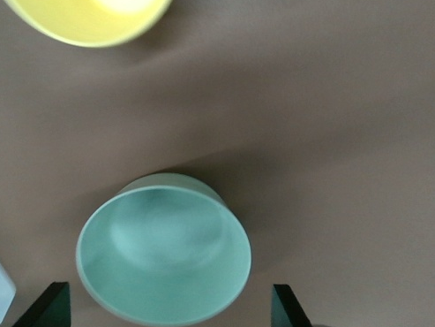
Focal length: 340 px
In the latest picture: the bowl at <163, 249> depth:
28.9 cm
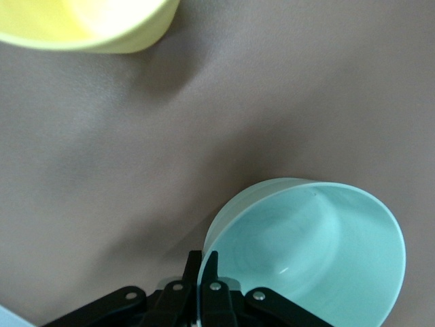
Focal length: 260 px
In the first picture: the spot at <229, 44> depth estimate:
22.5 cm
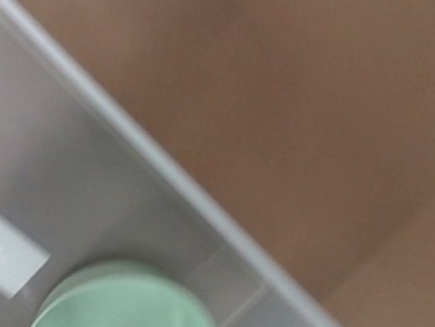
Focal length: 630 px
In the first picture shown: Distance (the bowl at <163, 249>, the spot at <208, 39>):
17.2 cm
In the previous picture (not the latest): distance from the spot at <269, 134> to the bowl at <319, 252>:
9.6 cm
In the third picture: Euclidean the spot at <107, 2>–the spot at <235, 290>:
20.5 cm
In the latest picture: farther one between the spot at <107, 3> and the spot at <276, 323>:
the spot at <276, 323>
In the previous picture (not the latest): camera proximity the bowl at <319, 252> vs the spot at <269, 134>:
the spot at <269, 134>
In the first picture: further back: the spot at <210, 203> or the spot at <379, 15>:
the spot at <210, 203>
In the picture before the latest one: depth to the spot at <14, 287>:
16.5 cm
